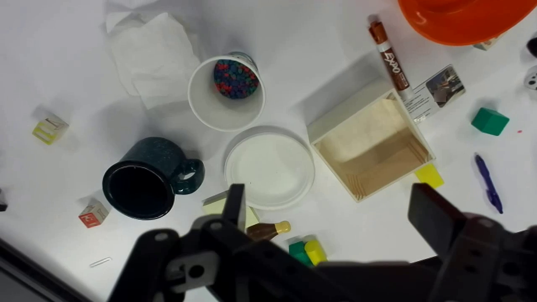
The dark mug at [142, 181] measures 13 cm across.
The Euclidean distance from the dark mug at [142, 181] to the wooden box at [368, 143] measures 36 cm.
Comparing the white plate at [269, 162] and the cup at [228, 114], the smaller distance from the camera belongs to the cup.
